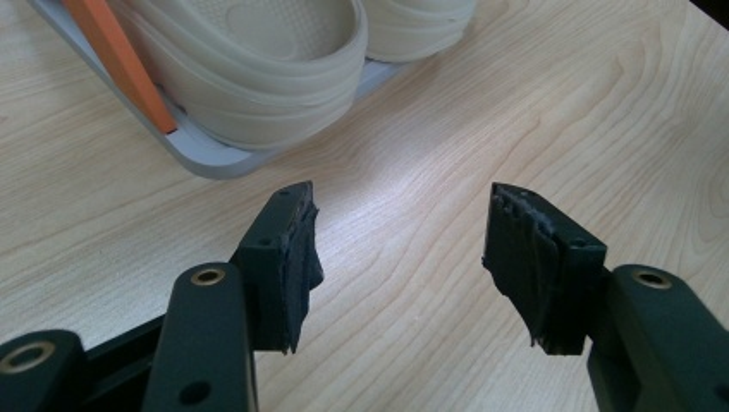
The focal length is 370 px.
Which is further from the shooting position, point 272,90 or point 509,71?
point 509,71

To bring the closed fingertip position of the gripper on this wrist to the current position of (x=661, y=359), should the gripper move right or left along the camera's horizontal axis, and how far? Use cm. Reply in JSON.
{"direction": "right", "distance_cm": 3.1}

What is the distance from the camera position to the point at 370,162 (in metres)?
0.205

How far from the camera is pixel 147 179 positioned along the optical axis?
0.169 m

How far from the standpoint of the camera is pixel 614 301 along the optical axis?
67mm

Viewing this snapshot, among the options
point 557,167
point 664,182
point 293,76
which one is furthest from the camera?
point 664,182

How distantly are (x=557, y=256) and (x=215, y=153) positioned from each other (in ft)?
0.489

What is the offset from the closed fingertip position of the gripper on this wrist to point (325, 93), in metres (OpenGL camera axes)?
(-0.026, 0.049, -0.044)

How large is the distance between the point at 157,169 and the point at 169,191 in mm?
13

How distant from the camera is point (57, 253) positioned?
14.7 cm

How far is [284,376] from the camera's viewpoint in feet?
0.486

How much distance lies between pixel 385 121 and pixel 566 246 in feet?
0.536

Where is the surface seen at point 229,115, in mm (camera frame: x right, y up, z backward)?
(-57, 38, -157)

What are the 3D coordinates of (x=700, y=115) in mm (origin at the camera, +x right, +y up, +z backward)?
(284, 77, -313)

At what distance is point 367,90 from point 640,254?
7.64 inches

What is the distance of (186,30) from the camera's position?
142 millimetres

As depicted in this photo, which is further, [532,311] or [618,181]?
[618,181]

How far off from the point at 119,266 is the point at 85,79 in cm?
10.2

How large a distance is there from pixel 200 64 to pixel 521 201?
0.420ft

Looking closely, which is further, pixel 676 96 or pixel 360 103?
pixel 676 96

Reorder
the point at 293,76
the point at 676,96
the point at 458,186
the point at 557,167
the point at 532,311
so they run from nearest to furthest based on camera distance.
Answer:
the point at 532,311, the point at 293,76, the point at 458,186, the point at 557,167, the point at 676,96

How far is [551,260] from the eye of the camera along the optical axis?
75 mm

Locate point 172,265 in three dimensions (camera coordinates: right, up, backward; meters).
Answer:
(-0.081, -0.025, -0.156)

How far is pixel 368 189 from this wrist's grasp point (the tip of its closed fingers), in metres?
0.087

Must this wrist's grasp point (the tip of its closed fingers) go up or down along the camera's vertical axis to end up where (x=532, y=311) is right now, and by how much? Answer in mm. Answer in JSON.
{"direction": "down", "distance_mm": 22}

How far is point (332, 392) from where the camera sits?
15.0cm

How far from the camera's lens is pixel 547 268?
0.251 ft
